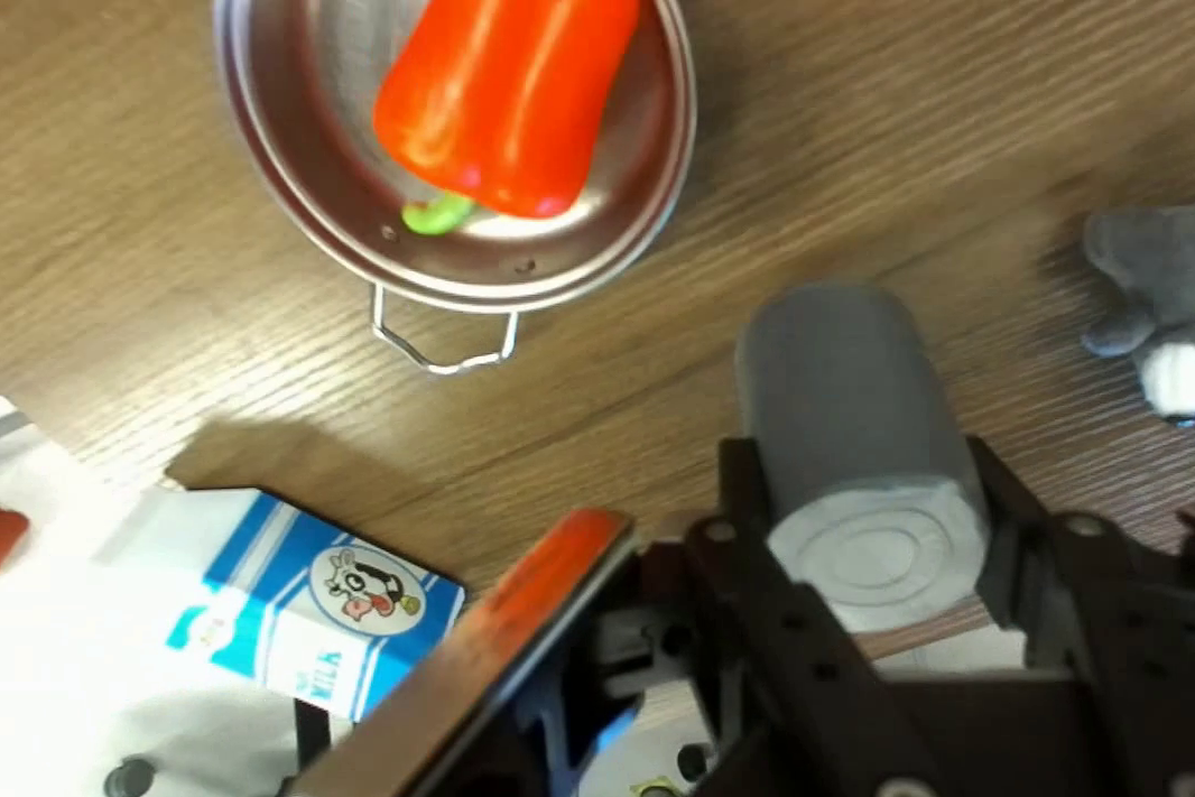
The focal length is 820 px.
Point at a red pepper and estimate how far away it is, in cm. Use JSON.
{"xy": [507, 108], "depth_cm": 16.5}
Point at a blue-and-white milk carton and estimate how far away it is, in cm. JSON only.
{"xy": [322, 611], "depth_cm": 25.9}
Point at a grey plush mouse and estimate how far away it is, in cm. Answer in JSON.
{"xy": [1174, 263], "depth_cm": 20.4}
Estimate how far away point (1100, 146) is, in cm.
20.5
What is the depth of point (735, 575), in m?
0.112
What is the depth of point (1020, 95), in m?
0.198
